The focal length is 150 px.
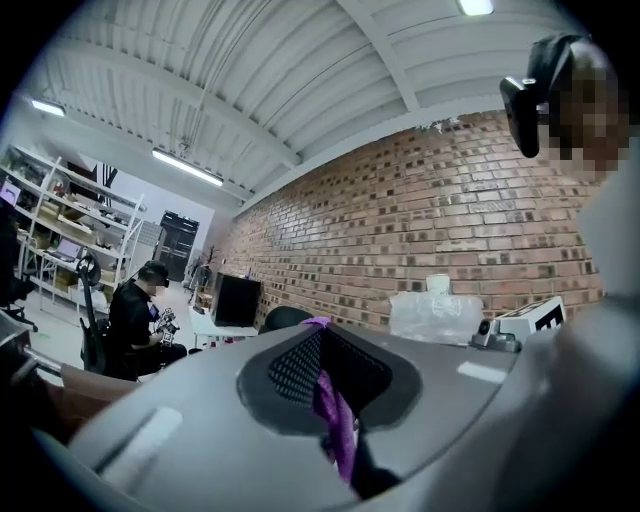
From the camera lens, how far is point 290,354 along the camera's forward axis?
0.069 meters

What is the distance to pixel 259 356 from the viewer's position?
6.1 centimetres

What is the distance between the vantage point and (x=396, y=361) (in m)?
0.053

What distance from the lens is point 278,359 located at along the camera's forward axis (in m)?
0.061
